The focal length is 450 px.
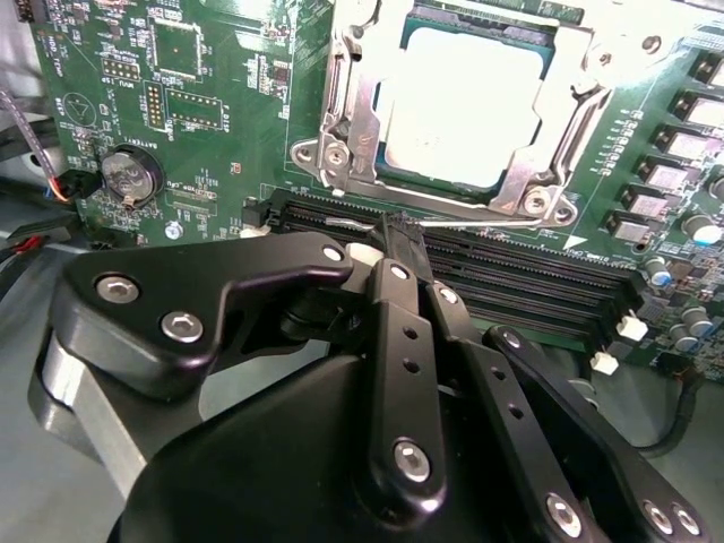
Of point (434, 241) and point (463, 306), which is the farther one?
point (434, 241)

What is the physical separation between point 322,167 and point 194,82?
52 millimetres

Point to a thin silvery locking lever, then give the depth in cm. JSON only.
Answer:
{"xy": [499, 222], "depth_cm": 16.1}

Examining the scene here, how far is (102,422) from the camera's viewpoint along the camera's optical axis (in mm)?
68

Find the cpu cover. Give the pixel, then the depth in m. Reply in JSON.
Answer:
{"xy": [532, 171], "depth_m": 0.144}

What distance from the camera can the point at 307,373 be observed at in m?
0.082

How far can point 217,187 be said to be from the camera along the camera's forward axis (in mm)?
173

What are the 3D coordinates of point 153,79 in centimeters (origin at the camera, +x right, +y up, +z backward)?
(-7.1, 6.5, -15.1)

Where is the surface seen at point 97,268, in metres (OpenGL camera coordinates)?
(-0.045, 0.000, -0.075)

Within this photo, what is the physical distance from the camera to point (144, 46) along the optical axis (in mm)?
145

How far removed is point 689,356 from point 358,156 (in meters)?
0.165

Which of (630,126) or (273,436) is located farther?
(630,126)

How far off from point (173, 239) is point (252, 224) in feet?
0.179

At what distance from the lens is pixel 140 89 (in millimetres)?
154

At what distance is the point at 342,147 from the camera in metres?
0.149

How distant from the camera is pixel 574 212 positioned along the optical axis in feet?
0.510

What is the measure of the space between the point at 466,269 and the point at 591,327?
5.6 cm

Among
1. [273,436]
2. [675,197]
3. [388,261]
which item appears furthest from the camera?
[675,197]

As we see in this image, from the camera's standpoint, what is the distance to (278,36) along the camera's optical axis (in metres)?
0.137
